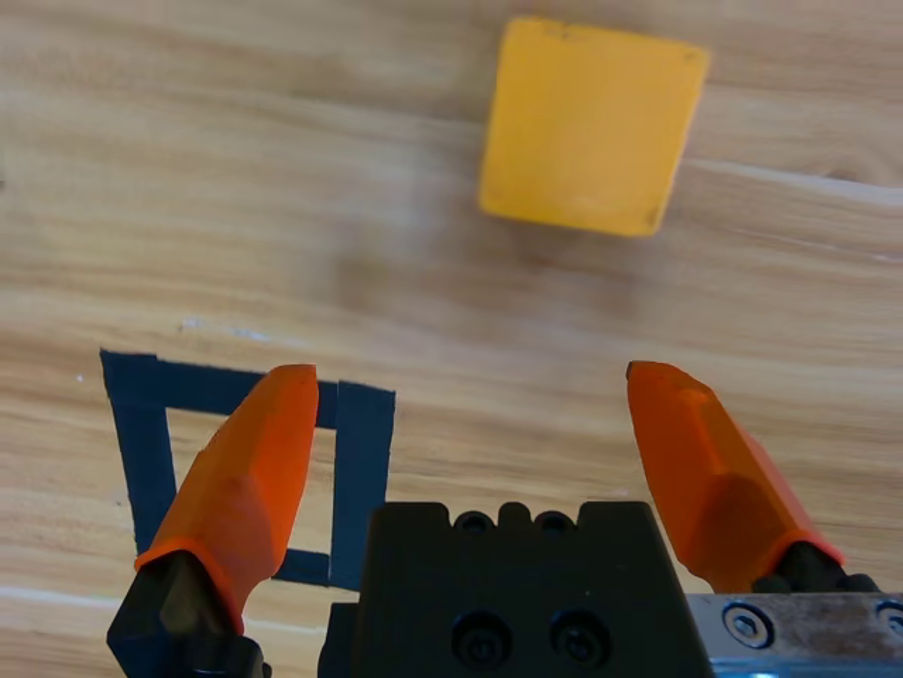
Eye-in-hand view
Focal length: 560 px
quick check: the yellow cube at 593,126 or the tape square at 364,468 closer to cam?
Looks like the yellow cube.
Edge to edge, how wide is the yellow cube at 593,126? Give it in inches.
2 inches or so.
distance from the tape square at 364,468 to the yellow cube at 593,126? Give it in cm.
My estimate is 14 centimeters.
